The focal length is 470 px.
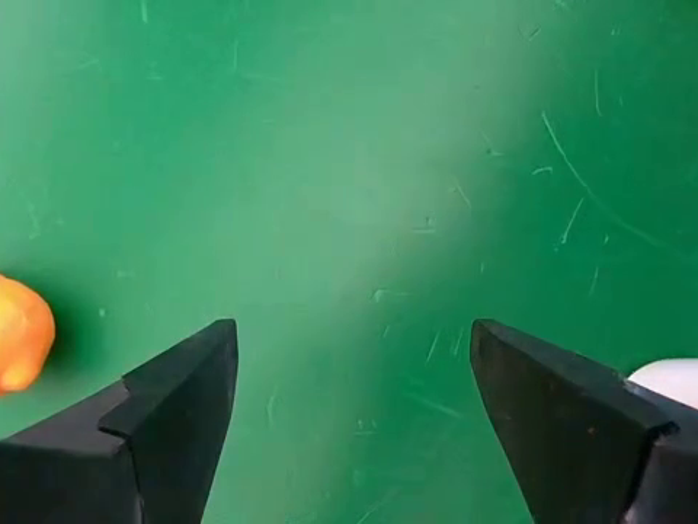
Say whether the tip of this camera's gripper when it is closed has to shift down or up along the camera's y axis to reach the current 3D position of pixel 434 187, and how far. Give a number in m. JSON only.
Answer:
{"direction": "up", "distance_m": 0.052}

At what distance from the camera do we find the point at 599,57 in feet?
0.671

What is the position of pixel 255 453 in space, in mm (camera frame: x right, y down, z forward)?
(-41, 83, 200)

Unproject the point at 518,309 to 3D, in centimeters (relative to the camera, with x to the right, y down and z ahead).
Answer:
(6.9, 1.9, 19.8)

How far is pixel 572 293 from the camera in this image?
0.645 ft

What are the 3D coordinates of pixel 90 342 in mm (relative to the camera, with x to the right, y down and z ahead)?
(-120, 38, 210)

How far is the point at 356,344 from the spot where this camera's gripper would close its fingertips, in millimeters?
93

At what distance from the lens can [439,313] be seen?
0.200 meters

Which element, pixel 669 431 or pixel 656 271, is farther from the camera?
pixel 656 271

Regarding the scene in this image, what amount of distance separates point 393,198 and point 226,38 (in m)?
0.110

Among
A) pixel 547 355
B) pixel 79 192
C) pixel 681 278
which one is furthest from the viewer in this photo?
pixel 79 192

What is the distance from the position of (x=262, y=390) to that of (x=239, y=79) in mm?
142

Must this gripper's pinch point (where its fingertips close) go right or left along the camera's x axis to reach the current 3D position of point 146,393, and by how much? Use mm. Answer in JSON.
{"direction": "left", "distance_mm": 32}

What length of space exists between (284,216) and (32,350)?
118 mm

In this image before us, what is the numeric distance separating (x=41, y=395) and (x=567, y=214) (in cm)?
24.8

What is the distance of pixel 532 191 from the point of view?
201 millimetres

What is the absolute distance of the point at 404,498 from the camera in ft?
0.637

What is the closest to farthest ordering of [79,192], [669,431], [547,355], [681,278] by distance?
[669,431], [547,355], [681,278], [79,192]

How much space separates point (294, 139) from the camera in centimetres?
21.1

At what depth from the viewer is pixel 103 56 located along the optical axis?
222mm

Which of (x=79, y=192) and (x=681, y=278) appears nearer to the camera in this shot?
(x=681, y=278)

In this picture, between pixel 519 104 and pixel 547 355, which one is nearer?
pixel 547 355

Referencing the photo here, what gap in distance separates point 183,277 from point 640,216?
0.194m

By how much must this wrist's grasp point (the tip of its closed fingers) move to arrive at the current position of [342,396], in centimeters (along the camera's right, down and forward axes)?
(-0.4, 3.7, 9.0)

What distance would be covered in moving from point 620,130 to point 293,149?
0.136m

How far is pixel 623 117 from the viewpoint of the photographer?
0.661 ft

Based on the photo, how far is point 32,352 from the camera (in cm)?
18.0
